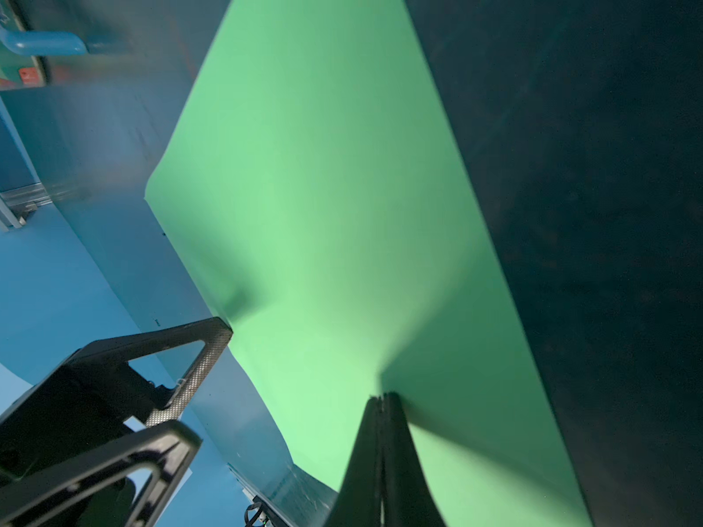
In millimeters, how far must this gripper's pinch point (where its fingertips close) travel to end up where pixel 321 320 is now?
32

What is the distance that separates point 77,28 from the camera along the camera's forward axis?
0.130 meters

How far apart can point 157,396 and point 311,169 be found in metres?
0.167

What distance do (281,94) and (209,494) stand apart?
3.053 feet

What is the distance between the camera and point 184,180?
0.407ft

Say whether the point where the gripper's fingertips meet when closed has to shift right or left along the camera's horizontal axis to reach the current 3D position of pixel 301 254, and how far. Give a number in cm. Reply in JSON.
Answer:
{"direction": "left", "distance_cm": 2.2}

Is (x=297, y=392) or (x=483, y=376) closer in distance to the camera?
(x=483, y=376)

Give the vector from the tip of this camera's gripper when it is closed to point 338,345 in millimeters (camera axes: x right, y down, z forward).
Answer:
(-11, -19, 4)

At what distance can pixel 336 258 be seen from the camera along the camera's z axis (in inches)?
3.11

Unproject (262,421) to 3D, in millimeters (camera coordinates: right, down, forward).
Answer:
(-69, 115, 247)

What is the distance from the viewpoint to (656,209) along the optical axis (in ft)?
0.107

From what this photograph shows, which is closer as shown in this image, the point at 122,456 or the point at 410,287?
the point at 410,287

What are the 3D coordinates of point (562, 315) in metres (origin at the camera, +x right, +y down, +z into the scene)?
(0.035, 0.008, 0.046)

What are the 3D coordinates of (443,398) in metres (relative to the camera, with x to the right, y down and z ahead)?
(0.024, 0.032, 0.076)

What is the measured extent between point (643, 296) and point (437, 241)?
0.101 feet

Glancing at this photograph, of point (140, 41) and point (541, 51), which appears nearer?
point (541, 51)

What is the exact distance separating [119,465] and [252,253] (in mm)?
80

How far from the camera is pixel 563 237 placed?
41 mm

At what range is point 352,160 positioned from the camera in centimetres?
6.0

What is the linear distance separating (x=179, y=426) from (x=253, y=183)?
0.090 m

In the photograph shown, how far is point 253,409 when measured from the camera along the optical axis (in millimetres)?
248

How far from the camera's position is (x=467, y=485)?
0.289 feet

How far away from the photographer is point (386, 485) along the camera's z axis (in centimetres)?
6.7

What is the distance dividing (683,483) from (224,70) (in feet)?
0.394

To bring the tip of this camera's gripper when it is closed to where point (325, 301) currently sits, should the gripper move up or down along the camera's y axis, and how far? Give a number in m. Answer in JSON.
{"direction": "up", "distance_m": 0.034}

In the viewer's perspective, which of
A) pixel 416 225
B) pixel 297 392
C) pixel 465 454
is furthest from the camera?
pixel 297 392

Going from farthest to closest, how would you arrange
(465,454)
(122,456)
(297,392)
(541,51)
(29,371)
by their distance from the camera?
(29,371) > (297,392) > (122,456) > (465,454) > (541,51)
